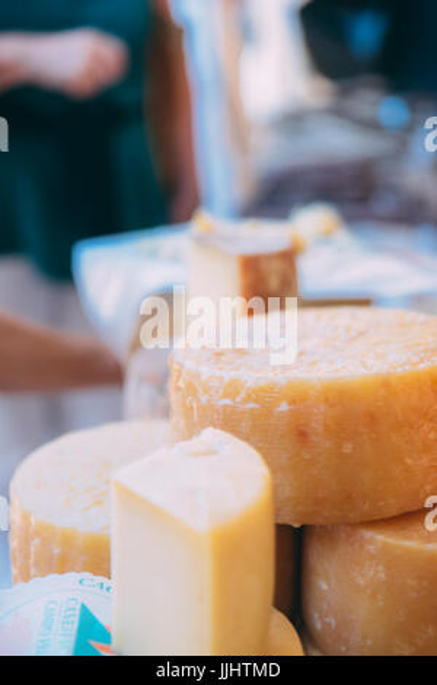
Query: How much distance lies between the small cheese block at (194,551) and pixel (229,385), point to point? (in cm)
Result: I'd say 15.3 centimeters.
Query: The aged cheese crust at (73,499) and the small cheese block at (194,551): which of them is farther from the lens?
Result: That would be the aged cheese crust.
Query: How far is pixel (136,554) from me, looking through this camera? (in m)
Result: Estimated at 0.564 meters.
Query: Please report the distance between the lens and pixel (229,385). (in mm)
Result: That's 673 millimeters.
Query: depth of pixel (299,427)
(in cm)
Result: Roughly 66.8 centimeters from the viewpoint.
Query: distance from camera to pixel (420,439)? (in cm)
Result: Maybe 67.5 centimeters.
